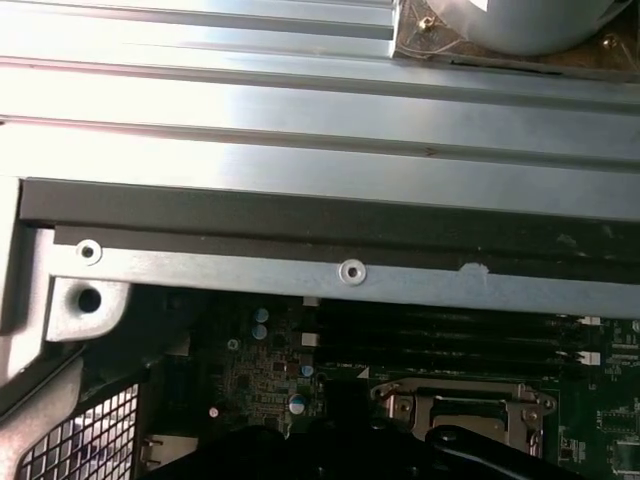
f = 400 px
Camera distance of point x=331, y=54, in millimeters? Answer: I'd estimate 261mm.
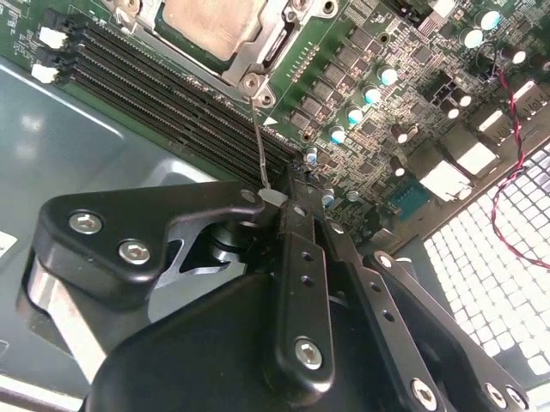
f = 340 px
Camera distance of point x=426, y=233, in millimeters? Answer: I'd estimate 198mm.
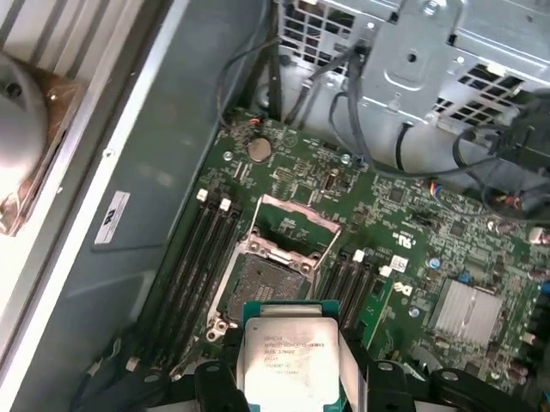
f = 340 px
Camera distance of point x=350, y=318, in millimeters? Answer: I'd estimate 280mm.
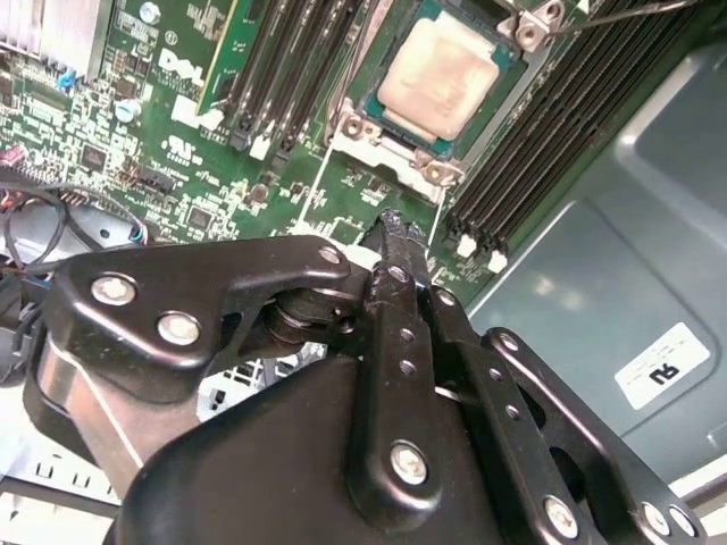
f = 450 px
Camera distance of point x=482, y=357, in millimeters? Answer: I'd estimate 99mm.
